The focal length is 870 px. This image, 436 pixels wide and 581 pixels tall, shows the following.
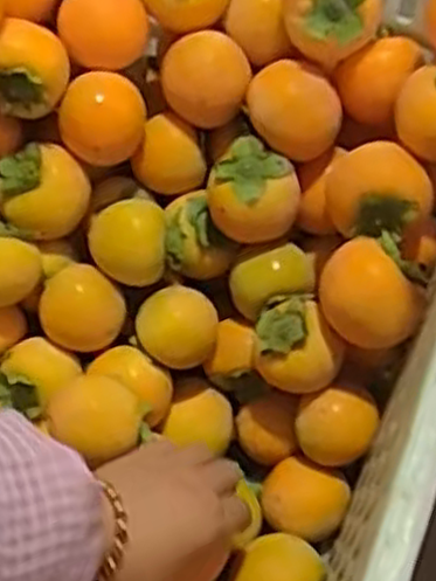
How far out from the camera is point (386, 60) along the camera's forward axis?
22.20 inches

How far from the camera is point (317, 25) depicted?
0.542 m

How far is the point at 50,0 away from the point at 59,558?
14.72 inches

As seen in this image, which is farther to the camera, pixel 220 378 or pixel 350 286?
pixel 220 378

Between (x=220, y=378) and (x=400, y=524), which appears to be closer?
(x=400, y=524)

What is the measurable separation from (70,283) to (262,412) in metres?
0.157

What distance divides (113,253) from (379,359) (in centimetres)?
18.6

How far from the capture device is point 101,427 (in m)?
0.515

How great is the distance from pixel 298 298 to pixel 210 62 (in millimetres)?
157

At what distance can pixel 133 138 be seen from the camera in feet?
1.903

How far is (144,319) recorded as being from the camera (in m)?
0.567

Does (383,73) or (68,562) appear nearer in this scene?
(68,562)

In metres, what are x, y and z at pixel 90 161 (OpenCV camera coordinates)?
(-0.082, -0.082, 0.578)

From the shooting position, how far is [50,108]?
56.9 centimetres

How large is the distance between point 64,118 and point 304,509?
29.2 centimetres

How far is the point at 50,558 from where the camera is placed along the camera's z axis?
35.7 centimetres

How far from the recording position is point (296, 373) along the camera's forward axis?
21.33 inches

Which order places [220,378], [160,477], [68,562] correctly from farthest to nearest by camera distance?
[220,378] → [160,477] → [68,562]

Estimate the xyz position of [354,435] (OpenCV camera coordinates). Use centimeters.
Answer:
(8.8, 9.3, 55.0)

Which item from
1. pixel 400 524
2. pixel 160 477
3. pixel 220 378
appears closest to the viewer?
pixel 400 524

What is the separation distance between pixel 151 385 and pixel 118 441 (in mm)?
66

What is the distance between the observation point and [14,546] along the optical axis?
0.340 metres

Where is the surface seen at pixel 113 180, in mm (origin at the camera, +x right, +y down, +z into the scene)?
(-71, -74, 610)
